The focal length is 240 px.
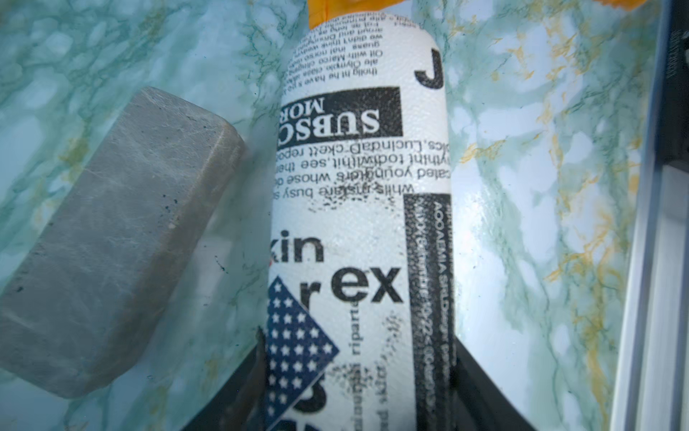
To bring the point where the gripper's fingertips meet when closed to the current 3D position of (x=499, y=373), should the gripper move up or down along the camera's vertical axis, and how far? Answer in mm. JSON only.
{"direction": "down", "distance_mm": 58}

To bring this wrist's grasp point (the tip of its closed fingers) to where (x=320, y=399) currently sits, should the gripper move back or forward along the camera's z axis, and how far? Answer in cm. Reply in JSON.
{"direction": "back", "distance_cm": 3.0}

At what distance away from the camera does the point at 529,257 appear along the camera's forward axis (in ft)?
0.587

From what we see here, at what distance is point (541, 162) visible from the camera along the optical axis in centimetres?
19.4

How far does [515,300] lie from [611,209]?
106mm

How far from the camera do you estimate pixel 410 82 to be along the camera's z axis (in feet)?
0.271

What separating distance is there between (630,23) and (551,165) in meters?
0.165

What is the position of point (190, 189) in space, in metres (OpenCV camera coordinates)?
(-0.100, -0.008, 0.145)

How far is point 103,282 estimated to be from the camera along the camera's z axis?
133 millimetres

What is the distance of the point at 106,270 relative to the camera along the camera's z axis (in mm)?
134

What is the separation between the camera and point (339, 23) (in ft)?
0.294

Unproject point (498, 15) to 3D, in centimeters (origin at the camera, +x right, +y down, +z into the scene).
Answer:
(13.0, -16.0, 22.0)

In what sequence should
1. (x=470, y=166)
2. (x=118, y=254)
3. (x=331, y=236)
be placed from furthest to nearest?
(x=470, y=166)
(x=118, y=254)
(x=331, y=236)

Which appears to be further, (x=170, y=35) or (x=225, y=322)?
(x=170, y=35)

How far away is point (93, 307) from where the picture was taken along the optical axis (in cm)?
13.0

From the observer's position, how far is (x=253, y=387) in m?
0.070

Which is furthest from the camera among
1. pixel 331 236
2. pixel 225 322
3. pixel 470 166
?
pixel 470 166

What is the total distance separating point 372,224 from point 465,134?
16.1 cm

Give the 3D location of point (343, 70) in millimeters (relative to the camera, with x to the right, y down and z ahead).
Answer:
(-4, -43, 83)

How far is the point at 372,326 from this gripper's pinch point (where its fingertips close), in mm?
35

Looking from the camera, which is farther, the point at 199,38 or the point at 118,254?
the point at 199,38

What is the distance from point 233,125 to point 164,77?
7.2 centimetres

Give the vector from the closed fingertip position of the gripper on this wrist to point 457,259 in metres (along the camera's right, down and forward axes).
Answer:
(0.074, -0.012, 0.081)

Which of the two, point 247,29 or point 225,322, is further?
point 247,29

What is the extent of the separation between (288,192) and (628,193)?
0.867 feet

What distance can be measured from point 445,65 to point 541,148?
10.2 centimetres

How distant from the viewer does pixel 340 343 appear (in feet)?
0.219
